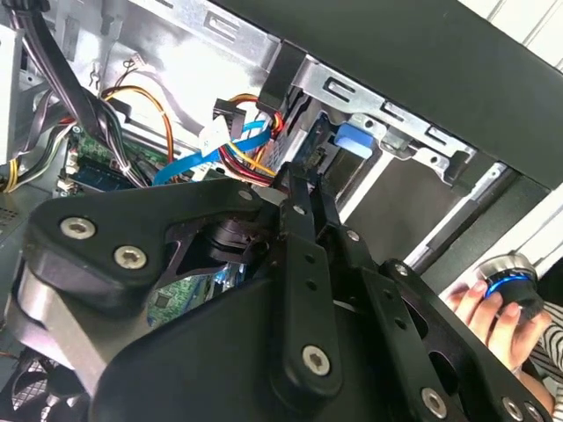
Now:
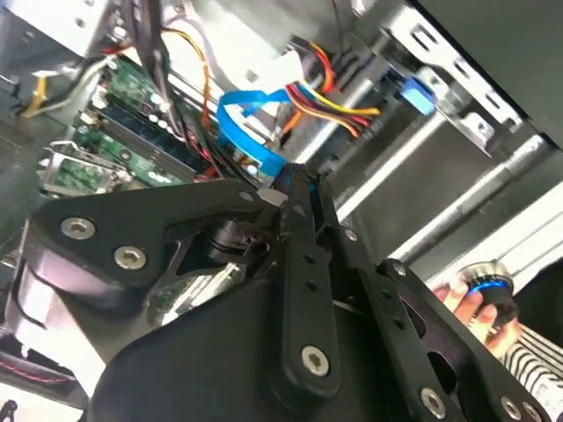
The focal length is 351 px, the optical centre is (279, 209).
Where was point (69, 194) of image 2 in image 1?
hidden
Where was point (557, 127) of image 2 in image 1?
[514, 155]
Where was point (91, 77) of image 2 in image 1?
[61, 143]
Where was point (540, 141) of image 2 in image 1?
[501, 167]
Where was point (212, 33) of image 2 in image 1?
[167, 80]
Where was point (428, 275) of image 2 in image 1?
hidden
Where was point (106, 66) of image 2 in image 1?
[71, 131]
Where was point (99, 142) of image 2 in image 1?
hidden
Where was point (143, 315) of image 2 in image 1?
on the gripper
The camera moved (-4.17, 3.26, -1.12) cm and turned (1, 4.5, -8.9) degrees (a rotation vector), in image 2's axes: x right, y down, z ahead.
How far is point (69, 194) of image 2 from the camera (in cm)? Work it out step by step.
Same point in image 1: hidden, so can't triangulate
Depth ~ 35.5 cm
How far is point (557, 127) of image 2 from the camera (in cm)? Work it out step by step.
Same point in image 1: (514, 155)
Lens distortion: small
Corrected for the turn = (514, 155) rotated by (-1, -4.5, 8.9) degrees = (480, 197)
Parallax in x = 480 - 557 = -77 px
Pixels from centre = 480 - 279 = 201 px
Depth = (focal length * move right - pixels from centre * move ahead) / parallax = (351 * (-4.17) - 201 * (-1.12)) / (-77) = (-1463.67 - (-225.12)) / (-77) = -1238.55 / (-77) = 16.1 cm
